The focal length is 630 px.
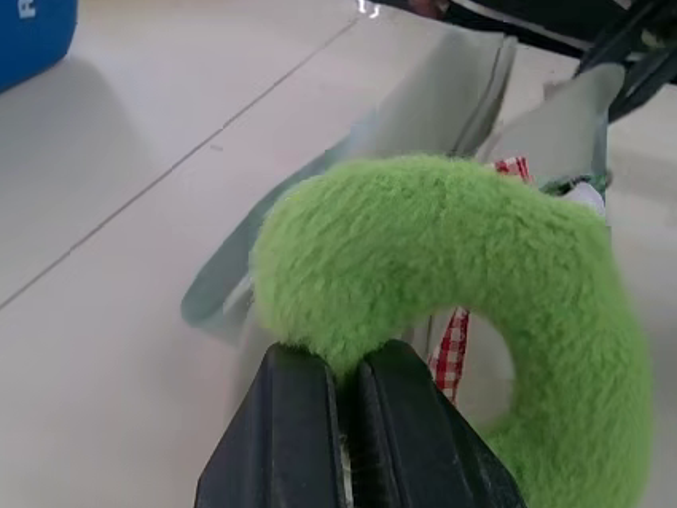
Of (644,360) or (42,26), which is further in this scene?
(42,26)

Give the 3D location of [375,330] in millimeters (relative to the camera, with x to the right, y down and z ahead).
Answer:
(5, 10, 85)

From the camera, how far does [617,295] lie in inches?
3.47

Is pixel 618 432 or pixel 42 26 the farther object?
pixel 42 26

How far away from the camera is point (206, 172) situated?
1.420 feet

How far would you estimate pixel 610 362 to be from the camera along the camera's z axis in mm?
86

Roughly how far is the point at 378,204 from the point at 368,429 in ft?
0.10

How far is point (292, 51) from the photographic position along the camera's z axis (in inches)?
24.44

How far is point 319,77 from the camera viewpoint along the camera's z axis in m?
0.58

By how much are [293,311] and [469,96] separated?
18.3 cm

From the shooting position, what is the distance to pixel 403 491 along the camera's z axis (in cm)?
6.2

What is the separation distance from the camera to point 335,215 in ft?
0.27

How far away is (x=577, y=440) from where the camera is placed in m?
0.09

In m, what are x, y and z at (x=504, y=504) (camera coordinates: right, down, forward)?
(0.017, 0.025, 0.063)

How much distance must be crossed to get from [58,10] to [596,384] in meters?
0.54

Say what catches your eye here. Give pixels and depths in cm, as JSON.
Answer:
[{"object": "green plush keychain", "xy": [481, 304], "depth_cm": 8.9}]

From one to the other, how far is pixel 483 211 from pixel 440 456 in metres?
0.04

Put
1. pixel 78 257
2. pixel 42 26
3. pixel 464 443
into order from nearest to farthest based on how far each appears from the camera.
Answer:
pixel 464 443, pixel 78 257, pixel 42 26
